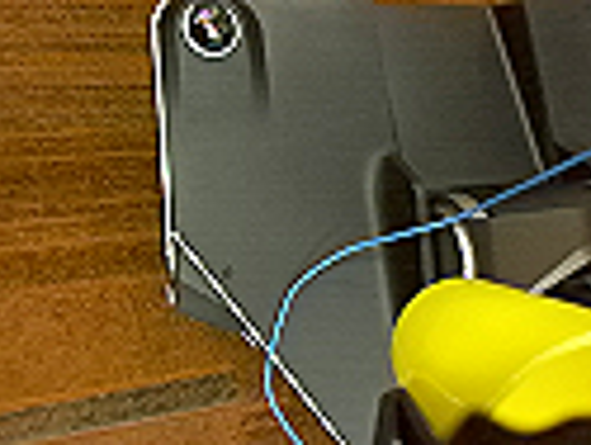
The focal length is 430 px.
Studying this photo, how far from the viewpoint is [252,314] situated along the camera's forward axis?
384 mm

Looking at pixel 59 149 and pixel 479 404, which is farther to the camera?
pixel 59 149

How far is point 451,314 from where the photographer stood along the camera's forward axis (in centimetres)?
14.8

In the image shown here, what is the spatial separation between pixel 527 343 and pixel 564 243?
0.192m

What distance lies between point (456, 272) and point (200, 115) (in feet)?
0.889

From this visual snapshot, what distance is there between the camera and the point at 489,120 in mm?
486

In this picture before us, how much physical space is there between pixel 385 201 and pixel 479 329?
0.280 meters

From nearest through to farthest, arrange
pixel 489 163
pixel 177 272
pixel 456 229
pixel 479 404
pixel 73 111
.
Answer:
pixel 479 404 → pixel 456 229 → pixel 177 272 → pixel 489 163 → pixel 73 111

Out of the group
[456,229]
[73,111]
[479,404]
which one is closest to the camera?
[479,404]

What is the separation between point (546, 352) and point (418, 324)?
0.054m

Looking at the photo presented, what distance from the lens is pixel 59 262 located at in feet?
1.973

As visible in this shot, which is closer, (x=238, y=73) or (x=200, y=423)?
(x=238, y=73)

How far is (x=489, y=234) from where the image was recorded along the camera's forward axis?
1.032 feet

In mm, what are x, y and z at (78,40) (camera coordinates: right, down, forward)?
(-291, -246, 608)

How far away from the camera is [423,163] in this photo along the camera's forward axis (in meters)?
0.461

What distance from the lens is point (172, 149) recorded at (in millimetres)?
405

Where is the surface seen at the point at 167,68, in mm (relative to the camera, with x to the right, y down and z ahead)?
(-118, -143, 411)

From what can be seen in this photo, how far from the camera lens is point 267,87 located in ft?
1.396

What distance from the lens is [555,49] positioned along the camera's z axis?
0.480 m

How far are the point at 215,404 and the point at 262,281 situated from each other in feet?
1.260

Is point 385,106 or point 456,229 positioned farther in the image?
point 385,106

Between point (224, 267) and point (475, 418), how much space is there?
0.323 metres

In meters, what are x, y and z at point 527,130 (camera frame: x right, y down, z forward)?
(0.276, -0.110, 0.487)
